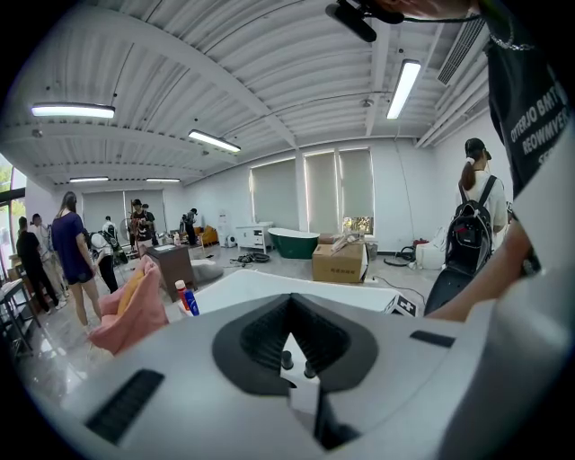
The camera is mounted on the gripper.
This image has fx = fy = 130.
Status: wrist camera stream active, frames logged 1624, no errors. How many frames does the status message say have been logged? 1624 frames
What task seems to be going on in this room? Unclear; people are standing around a room with furniture and boxes
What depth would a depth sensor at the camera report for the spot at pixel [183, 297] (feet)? Around 2.2 ft.
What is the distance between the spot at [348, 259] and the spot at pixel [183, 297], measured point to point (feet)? Around 6.2 ft.
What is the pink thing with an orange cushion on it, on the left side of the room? It is a pink upholstered armchair.
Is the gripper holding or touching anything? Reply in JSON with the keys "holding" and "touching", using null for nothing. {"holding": null, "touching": null}
